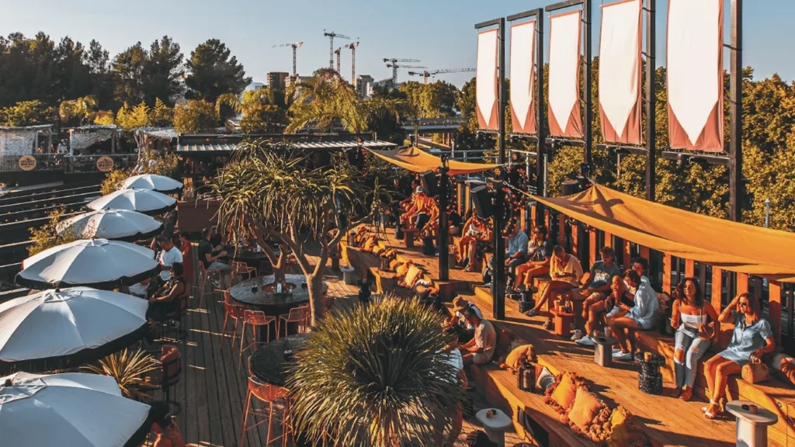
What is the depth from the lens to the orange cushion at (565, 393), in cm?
599.2
